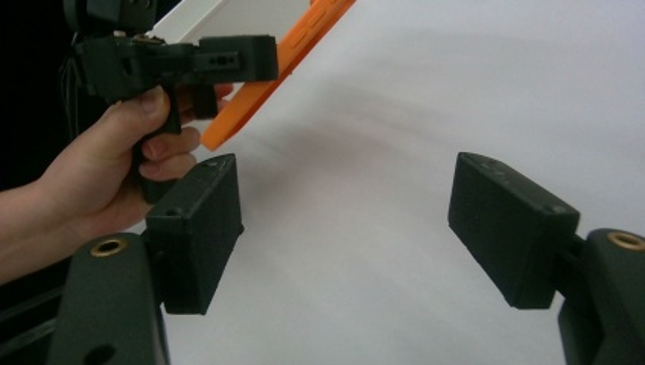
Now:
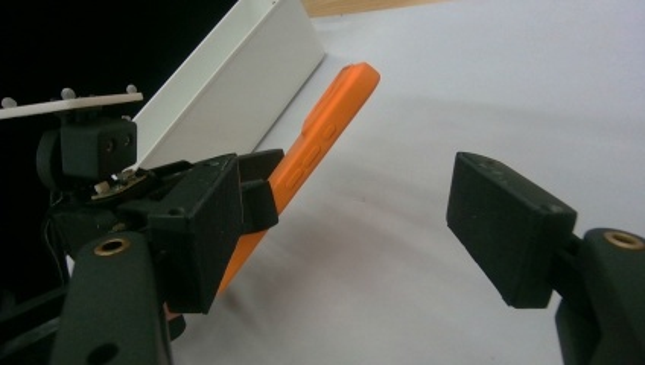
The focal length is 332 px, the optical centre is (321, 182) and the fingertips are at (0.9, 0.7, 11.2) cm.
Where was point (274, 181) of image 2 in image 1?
[280, 39]
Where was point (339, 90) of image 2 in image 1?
out of view
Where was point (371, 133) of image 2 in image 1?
[371, 58]
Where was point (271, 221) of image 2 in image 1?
[273, 80]
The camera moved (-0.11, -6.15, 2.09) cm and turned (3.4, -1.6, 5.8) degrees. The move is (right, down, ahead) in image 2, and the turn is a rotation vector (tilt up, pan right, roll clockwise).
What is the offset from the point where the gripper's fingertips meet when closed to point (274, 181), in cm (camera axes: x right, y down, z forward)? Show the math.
Match in image 1: (280, 39)
Lens distortion: small
Without the rotation = (280, 39) rotated by (-3.4, 1.6, -5.8) degrees = (277, 66)
Parallax in y = 66 - 181 = -115 px
Pixels from centre = 66 - 182 = -116 px
Depth = (focal length × move down - pixels from centre × move ahead) / parallax = (332 × (-6.15) - (-116) × 2.09) / (-115) = (-2041.8 - (-242.44)) / (-115) = -1799.36 / (-115) = 15.6 cm
Right of the camera = (x - centre x) × depth / focal length = (274 - 321) × 15.6 / 332 = -2.2 cm
Down from the camera = (y - centre y) × depth / focal length = (181 - 182) × 15.6 / 332 = 0.0 cm
From the fingertips = (right, down, depth) - fingertips = (-2.2, 0.0, 15.6) - (0.9, 0.7, 11.2) = (-3.1, -0.7, 4.4) cm
Between the fingers? no
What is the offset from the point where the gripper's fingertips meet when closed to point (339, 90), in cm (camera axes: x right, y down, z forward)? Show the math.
Match in image 1: out of view, so can't triangulate
Depth ≈ 15.2 cm
Right of the camera = (x - centre x) × depth / focal length = (339 - 321) × 15.2 / 332 = 0.8 cm
Down from the camera = (y - centre y) × depth / focal length = (90 - 182) × 15.2 / 332 = -4.2 cm
From the fingertips = (right, down, depth) - fingertips = (0.8, -4.2, 15.2) - (0.9, 0.7, 11.2) = (-0.1, -4.9, 4.0) cm
Between the fingers? no
